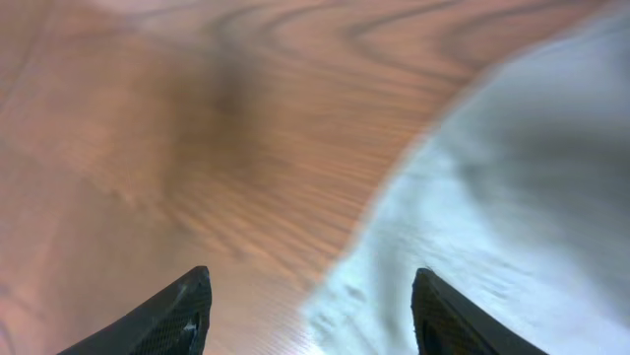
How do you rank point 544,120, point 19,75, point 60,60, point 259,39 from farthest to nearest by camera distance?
point 19,75
point 60,60
point 259,39
point 544,120

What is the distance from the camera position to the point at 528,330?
20.3cm

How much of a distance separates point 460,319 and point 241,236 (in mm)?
269

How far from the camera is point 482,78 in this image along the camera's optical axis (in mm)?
254

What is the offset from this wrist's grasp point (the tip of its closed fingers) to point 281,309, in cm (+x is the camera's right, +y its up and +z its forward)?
(-2.7, -8.1, 18.4)

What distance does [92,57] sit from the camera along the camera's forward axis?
531 millimetres

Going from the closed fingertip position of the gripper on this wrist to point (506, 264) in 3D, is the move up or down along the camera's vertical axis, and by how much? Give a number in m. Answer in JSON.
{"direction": "down", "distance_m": 0.026}

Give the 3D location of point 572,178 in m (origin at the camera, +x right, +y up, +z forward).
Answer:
(0.176, -0.002, 0.213)

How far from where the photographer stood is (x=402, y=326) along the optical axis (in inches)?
9.24

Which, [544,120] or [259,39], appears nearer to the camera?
[544,120]

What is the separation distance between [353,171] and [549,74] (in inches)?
6.44

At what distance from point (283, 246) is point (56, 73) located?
1.881 ft

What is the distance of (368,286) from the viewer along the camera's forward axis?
252mm

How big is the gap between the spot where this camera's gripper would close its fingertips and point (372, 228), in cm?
17.5

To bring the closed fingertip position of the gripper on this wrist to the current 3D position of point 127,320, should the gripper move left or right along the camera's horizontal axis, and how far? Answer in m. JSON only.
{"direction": "left", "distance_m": 0.036}

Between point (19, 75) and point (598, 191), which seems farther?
point (19, 75)

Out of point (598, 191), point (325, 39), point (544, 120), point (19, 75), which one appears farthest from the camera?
point (19, 75)

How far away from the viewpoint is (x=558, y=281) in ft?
0.666

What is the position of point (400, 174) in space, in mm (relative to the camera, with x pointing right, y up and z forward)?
(73, 2, 264)

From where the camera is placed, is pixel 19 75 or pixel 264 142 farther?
pixel 19 75

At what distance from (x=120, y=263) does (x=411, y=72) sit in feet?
1.262

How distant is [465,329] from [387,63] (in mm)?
268

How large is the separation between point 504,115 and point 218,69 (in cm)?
31.2

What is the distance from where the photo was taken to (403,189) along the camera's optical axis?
0.852 feet

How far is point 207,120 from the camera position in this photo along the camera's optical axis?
14.77 inches

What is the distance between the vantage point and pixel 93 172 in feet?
1.471

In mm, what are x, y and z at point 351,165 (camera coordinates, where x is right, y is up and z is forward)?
(35, 10, 284)
